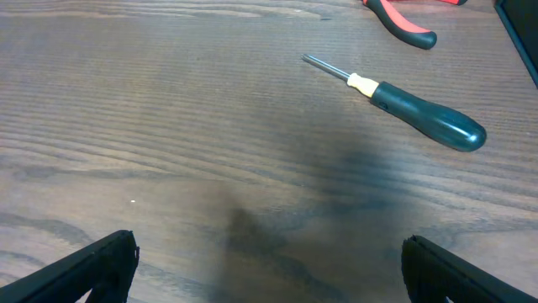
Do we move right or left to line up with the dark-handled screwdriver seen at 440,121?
Right, I think.

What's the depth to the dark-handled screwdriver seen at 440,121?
I'd estimate 7.1in.

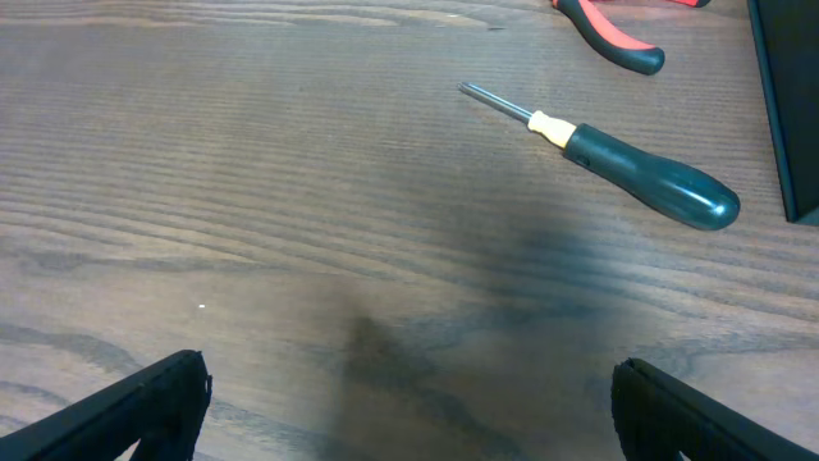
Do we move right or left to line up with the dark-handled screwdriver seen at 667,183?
Right, I think.

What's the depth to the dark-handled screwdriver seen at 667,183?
I'd estimate 7.1in.

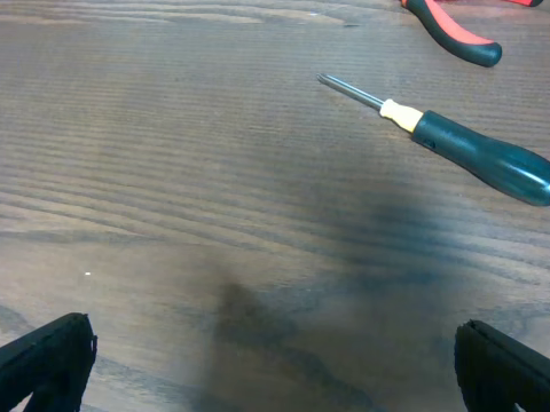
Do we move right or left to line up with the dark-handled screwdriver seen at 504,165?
Right, I think.

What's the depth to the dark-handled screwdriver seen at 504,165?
I'd estimate 7.1in.

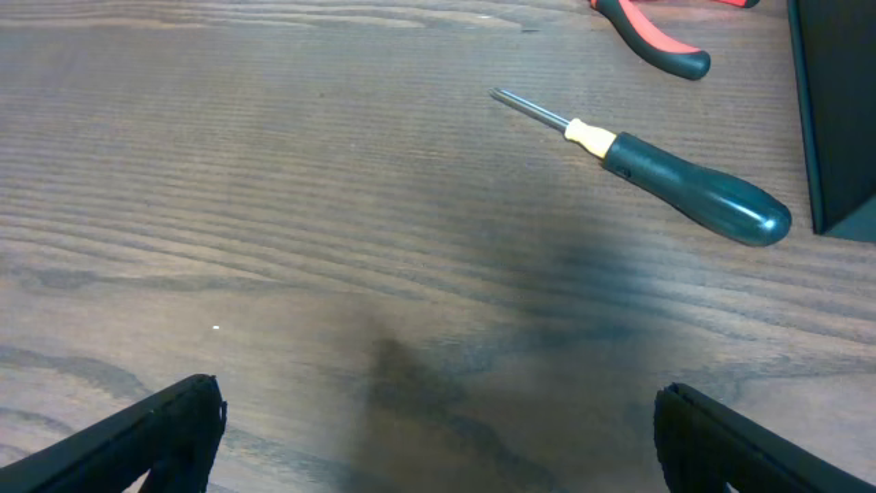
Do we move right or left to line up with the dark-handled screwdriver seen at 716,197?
Right, I think.

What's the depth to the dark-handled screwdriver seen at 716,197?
I'd estimate 7.1in.

